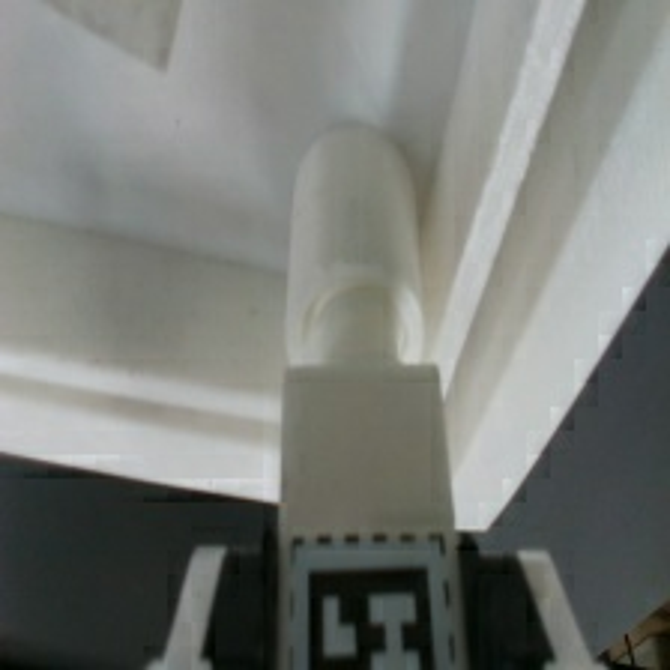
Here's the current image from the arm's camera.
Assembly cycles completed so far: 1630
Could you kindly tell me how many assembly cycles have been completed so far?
1630 assembly cycles
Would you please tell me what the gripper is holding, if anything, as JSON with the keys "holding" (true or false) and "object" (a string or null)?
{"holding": true, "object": "white post with a black-and-white marker"}
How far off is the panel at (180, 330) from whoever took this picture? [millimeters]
The camera sees the panel at (180, 330) at a depth of 128 mm.
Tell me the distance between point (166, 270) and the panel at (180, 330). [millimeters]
A string stretched from point (166, 270) to the panel at (180, 330) would measure 11 mm.
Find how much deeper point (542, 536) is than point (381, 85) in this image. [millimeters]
With point (381, 85) set to zero depth, point (542, 536) sits at 121 mm.
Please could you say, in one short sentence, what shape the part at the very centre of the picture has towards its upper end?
It is rounded, like a cylinder.
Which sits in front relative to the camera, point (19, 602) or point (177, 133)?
Point (19, 602) and point (177, 133) differ in depth, and the closer of them is point (177, 133).
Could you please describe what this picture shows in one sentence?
A gripper holds a white post with a black-and-white marker on it, up against the corner of a large white panel with raised edges.
